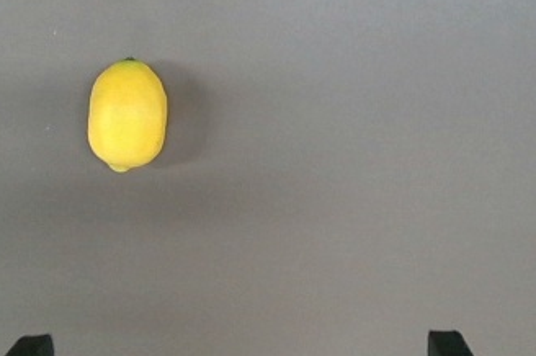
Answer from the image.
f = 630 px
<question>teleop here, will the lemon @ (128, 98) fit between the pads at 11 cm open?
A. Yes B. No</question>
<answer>A.</answer>
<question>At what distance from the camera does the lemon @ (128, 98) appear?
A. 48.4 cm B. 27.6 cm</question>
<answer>A.</answer>
